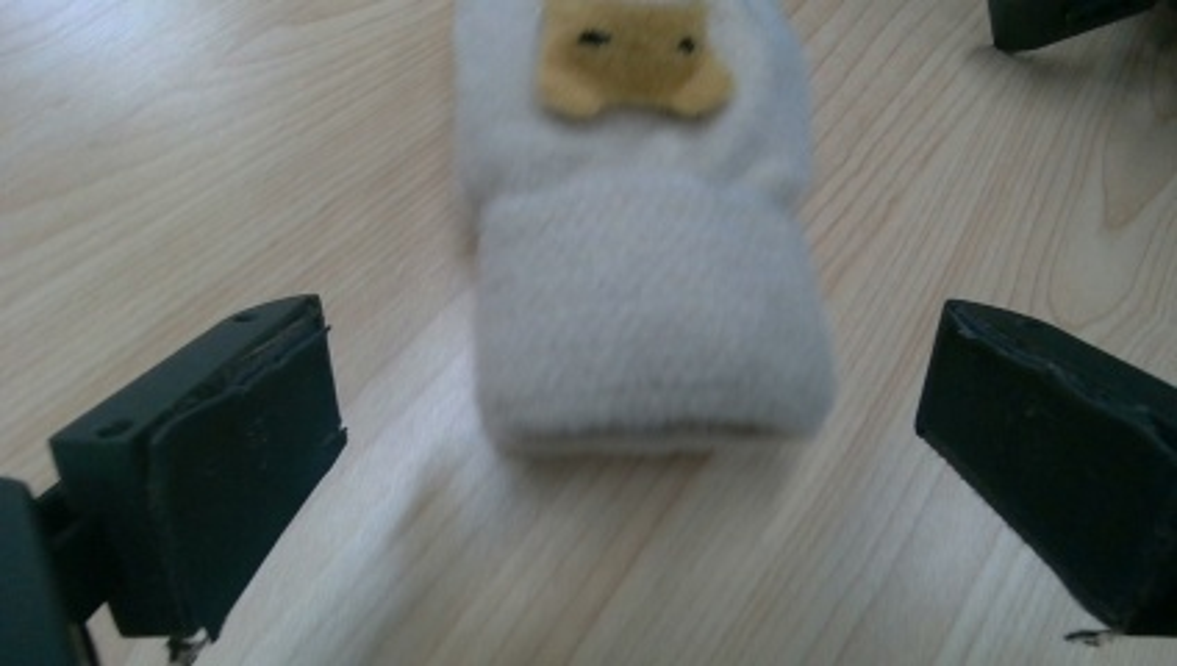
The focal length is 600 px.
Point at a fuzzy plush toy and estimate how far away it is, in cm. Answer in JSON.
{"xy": [634, 101], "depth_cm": 14.0}
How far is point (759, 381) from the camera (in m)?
0.121
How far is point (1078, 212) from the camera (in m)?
0.187
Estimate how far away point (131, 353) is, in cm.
14.4
